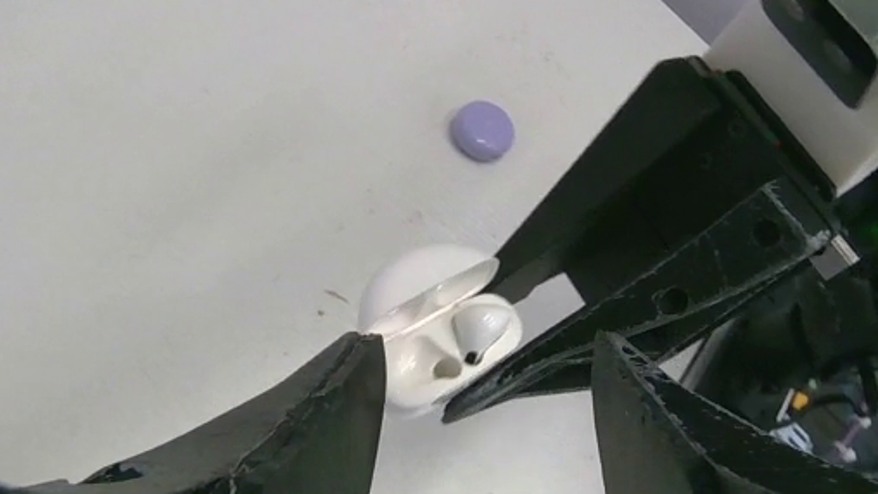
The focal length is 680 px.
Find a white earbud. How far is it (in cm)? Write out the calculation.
Position in the image: (481, 325)
Edge pixels: (459, 347), (496, 304)
Size in pixels = √((496 - 459)² + (347 - 304)²) = 57 px
Actual size ≈ 1.7 cm
Distance from the camera = focal length × actual size / size in pixels = 680 × 1.7 / 57 = 20.3 cm
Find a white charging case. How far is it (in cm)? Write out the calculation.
Position in the image: (412, 301)
Edge pixels: (412, 253), (462, 385)
Size in pixels = √((462 - 412)² + (385 - 253)²) = 141 px
Actual size ≈ 4.0 cm
Distance from the camera = focal length × actual size / size in pixels = 680 × 4.0 / 141 = 19.3 cm
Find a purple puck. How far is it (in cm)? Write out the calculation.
Position in the image: (481, 128)
Edge pixels: (461, 109), (505, 153)
Size in pixels = √((505 - 461)² + (153 - 109)²) = 62 px
Actual size ≈ 4.8 cm
Distance from the camera = focal length × actual size / size in pixels = 680 × 4.8 / 62 = 52.6 cm
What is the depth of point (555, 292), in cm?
51.9
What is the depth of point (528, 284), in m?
0.23
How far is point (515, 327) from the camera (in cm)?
20.6
